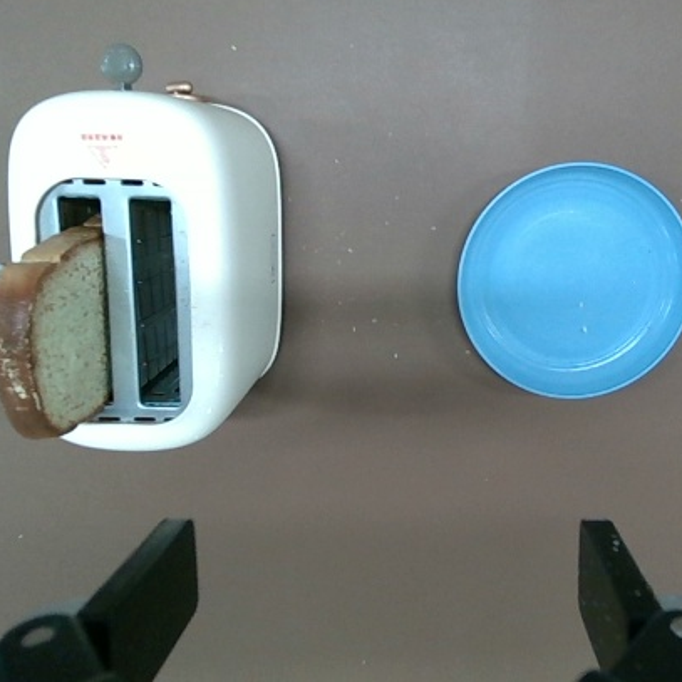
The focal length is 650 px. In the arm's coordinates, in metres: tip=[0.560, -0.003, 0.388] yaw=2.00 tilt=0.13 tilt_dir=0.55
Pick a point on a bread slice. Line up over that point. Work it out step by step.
Bread slice: pixel (47, 312)
Spot straight below the gripper: (411, 261)
Offset right in the picture: about -0.184 m
Offset up in the picture: about 0.017 m, after correcting for the viewing angle (in raw pixels, the point is below the landing spot)
Picture right, in the arm's axes = (cos(yaw), sin(yaw)) = (cos(2.00), sin(2.00)) = (-0.416, 0.909)
Picture up, in the arm's axes = (-sin(yaw), cos(yaw)) = (-0.909, -0.416)
Move = offset right * picture right + offset up * picture up = -0.184 * (-0.416, 0.909) + 0.017 * (-0.909, -0.416) = (0.061, -0.174) m
Target = tip + move = (0.560, -0.003) + (0.061, -0.174) = (0.621, -0.177) m
Length of the move = sqrt(0.061^2 + (-0.174)^2) = 0.184 m
Lined up before the move (within 0.02 m)? 0.184 >= 0.02, so no
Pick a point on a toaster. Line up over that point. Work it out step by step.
Toaster: pixel (178, 171)
Spot straight below the gripper: (411, 261)
Offset right in the picture: about -0.132 m
Offset up in the picture: about 0.085 m
Picture right, in the arm's axes = (cos(yaw), sin(yaw)) = (cos(2.00), sin(2.00)) = (-0.416, 0.909)
Picture up, in the arm's axes = (-sin(yaw), cos(yaw)) = (-0.909, -0.416)
Move = offset right * picture right + offset up * picture up = -0.132 * (-0.416, 0.909) + 0.085 * (-0.909, -0.416) = (-0.022, -0.155) m
Target = tip + move = (0.560, -0.003) + (-0.022, -0.155) = (0.538, -0.158) m
Length of the move = sqrt((-0.022)^2 + (-0.155)^2) = 0.157 m
Lined up before the move (within 0.02 m)? 0.157 >= 0.02, so no
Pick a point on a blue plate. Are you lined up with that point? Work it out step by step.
Blue plate: pixel (577, 267)
Spot straight below the gripper: (411, 261)
Offset right in the picture: about 0.140 m
Offset up in the picture: about -0.007 m
Picture right, in the arm's axes = (cos(yaw), sin(yaw)) = (cos(2.00), sin(2.00)) = (-0.416, 0.909)
Picture up, in the arm's axes = (-sin(yaw), cos(yaw)) = (-0.909, -0.416)
Move = offset right * picture right + offset up * picture up = 0.140 * (-0.416, 0.909) + (-0.007) * (-0.909, -0.416) = (-0.052, 0.130) m
Target = tip + move = (0.560, -0.003) + (-0.052, 0.130) = (0.508, 0.127) m
Length of the move = sqrt((-0.052)^2 + 0.130^2) = 0.140 m
Lined up (within 0.02 m)? 0.140 >= 0.02, so no
